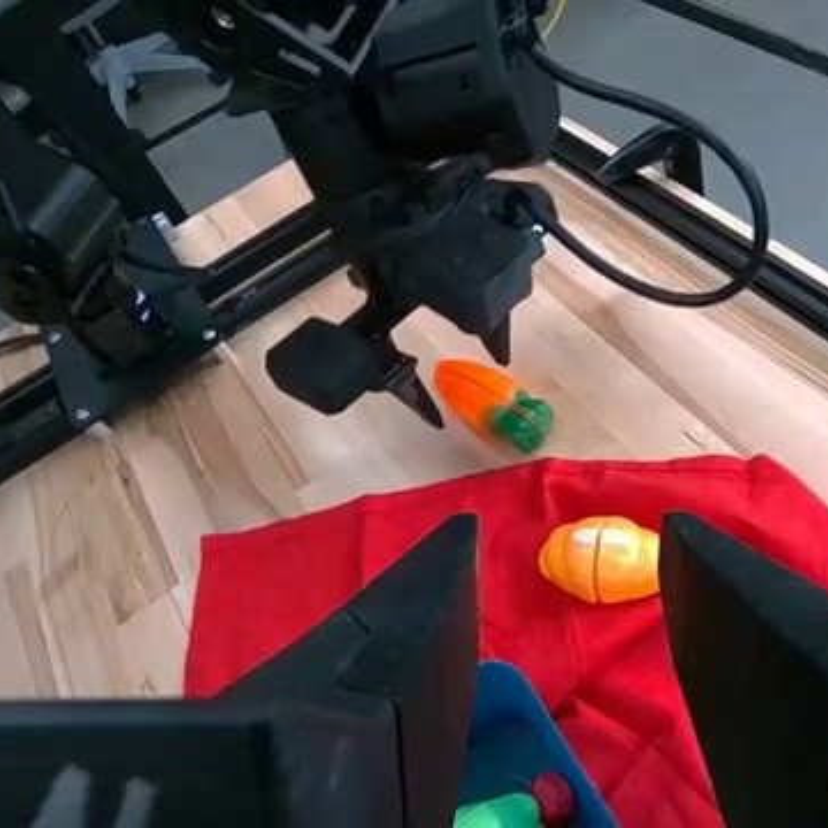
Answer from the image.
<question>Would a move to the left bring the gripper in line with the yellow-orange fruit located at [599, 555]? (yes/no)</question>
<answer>No</answer>
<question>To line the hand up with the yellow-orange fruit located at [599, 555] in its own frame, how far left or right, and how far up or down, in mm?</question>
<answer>right by 34, down by 142</answer>
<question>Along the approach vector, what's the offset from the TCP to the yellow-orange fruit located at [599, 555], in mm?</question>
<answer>232</answer>
